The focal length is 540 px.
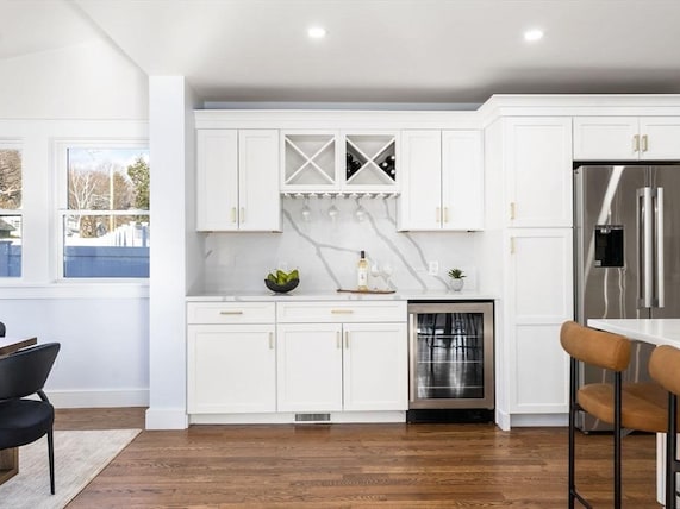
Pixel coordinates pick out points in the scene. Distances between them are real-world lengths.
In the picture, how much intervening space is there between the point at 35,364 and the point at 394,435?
2.29 meters

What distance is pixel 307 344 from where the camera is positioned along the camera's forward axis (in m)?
3.95

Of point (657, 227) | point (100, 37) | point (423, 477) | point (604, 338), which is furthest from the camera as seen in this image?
point (100, 37)

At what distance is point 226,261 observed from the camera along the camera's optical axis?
15.0ft

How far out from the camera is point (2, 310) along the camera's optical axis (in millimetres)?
4437

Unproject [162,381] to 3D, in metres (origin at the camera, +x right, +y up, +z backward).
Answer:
(-1.28, -0.91, -3.91)

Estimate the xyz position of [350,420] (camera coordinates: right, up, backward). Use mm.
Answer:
(79, -1229, -4019)

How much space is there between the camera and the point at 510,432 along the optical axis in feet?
12.5

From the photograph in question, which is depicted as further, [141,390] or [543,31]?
[141,390]

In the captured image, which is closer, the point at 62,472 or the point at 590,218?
the point at 62,472

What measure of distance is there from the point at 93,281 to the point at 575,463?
385 centimetres

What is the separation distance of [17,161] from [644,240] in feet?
15.9

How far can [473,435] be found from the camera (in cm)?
374

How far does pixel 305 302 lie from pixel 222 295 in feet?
2.18

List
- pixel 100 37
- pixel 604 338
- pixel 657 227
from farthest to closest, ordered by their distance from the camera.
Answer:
pixel 100 37
pixel 657 227
pixel 604 338

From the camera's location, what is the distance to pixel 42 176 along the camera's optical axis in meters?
4.46

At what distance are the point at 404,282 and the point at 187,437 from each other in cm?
209

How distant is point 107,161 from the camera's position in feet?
15.1

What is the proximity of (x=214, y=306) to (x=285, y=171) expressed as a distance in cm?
120

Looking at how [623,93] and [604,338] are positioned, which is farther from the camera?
[623,93]

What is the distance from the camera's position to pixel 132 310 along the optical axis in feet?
14.7

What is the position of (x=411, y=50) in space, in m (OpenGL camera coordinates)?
(0.46, 1.32, -3.52)

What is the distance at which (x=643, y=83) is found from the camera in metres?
4.17
